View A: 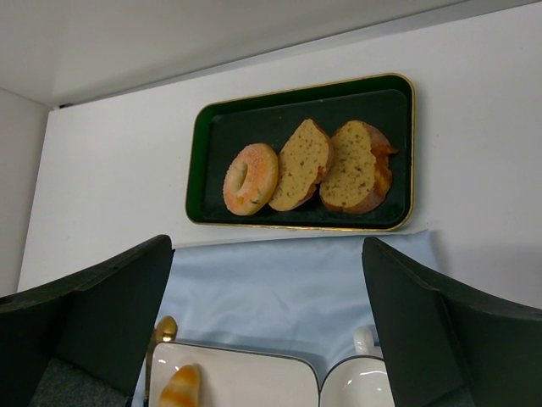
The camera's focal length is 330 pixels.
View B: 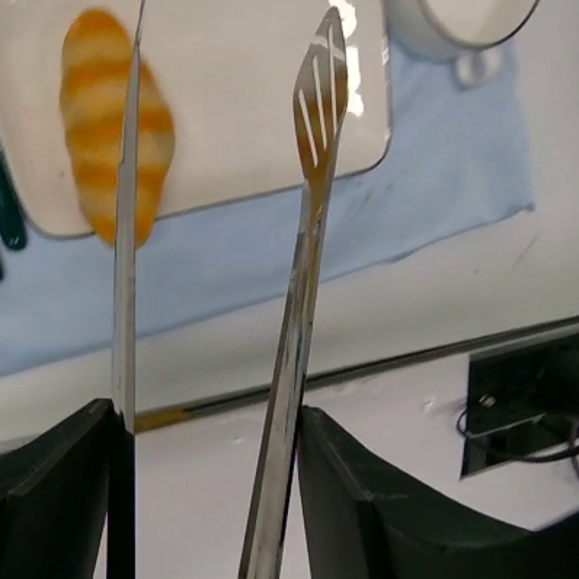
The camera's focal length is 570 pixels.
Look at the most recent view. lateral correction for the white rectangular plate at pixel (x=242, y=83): Right.
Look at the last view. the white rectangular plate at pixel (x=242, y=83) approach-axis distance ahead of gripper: 28cm.
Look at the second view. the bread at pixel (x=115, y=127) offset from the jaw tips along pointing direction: 21cm.
